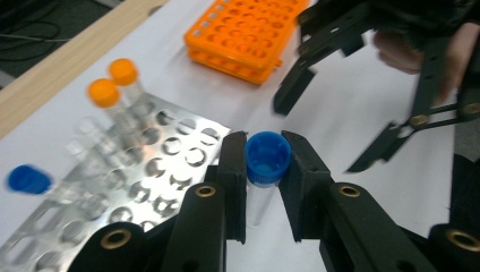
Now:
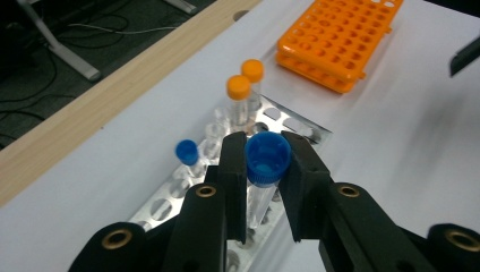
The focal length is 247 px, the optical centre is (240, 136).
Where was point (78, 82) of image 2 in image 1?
hidden
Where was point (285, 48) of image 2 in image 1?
[193, 42]
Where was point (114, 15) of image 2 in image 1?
[42, 22]
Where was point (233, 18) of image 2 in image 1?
[147, 14]
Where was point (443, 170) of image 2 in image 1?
[360, 150]
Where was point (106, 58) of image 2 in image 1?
hidden
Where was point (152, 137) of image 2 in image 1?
[48, 158]
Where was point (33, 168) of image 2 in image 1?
out of view
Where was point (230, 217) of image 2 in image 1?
on the gripper
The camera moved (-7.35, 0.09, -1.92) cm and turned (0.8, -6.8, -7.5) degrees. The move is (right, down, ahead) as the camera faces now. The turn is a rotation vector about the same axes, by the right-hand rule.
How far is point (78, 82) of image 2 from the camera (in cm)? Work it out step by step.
Match in image 1: hidden, so can't triangulate
Depth by eye ≈ 128.0 cm
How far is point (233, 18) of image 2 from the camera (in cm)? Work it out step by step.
Match in image 1: (147, 14)
Lens distortion: small
With the camera's turn undone = (147, 14) rotated by (-0.8, 6.8, 7.5) degrees = (195, 13)
Parallax in x = 195 - 233 = -38 px
Pixels from centre = 195 - 240 = -45 px
Depth = (focal length · move right - pixels from centre · move ahead) / parallax = (247 · (-7.35) - (-45) · (-1.92)) / (-38) = (-1815.45 - 86.4) / (-38) = -1901.85 / (-38) = 50.0 cm
